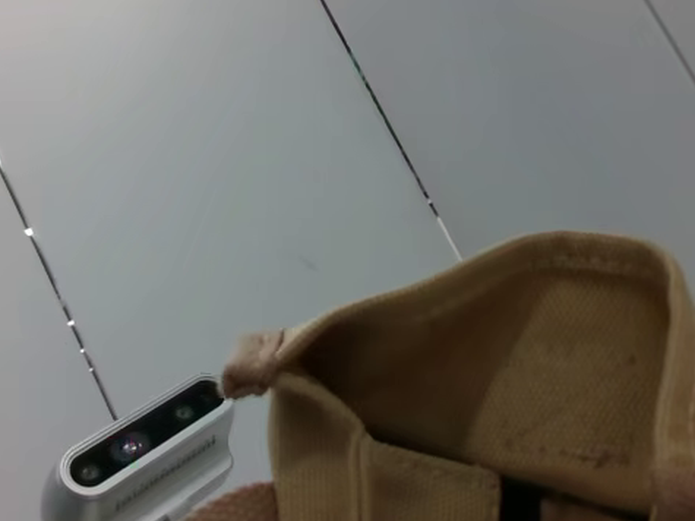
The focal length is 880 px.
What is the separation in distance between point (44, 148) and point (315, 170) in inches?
11.19

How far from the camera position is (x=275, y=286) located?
924 mm

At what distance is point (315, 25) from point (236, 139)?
0.193 metres

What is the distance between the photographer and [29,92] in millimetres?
911

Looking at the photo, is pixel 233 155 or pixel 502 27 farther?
pixel 233 155

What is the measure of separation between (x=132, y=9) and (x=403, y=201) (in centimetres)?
36.8

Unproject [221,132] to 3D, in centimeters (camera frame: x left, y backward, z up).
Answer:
(13.7, -96.8, 14.0)

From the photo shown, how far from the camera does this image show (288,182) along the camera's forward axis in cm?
97.3

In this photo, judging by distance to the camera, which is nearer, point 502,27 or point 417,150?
point 502,27

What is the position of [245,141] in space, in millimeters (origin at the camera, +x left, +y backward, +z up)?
(113, -974, 131)

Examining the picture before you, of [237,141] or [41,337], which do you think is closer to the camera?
[41,337]

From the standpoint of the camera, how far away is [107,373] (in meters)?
0.835

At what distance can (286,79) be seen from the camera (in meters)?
1.020

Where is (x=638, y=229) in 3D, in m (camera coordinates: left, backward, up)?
(-0.245, -0.747, 0.026)

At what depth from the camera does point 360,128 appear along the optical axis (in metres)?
1.030

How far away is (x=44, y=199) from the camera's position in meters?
0.875

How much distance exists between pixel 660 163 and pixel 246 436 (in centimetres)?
45.3

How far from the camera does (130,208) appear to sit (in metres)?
0.902

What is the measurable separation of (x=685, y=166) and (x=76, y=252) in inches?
21.95

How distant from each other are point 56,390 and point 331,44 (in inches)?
20.16

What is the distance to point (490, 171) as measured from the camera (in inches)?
35.44
